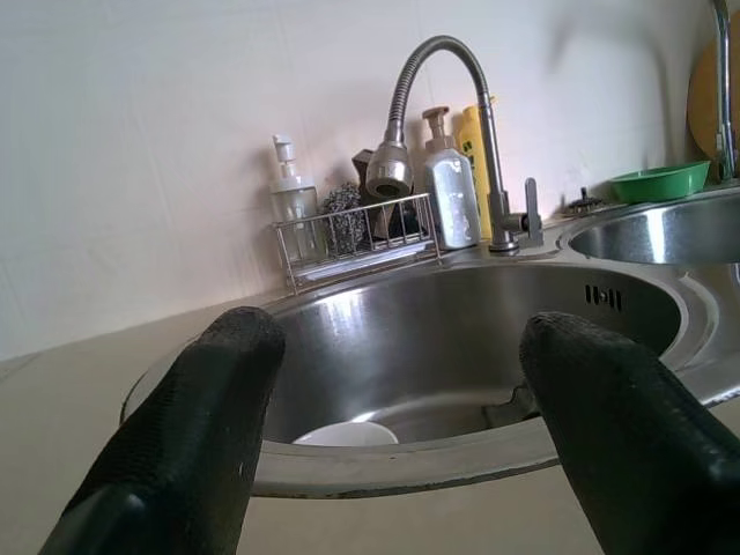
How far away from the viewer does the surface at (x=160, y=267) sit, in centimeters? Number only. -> 55.8
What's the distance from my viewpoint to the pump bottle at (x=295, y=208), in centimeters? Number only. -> 56.2
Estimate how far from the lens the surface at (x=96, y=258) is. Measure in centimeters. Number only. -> 53.5
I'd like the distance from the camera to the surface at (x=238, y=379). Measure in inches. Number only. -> 3.0
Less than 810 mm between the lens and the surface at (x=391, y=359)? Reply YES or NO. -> YES
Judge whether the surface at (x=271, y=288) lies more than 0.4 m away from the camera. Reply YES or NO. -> YES
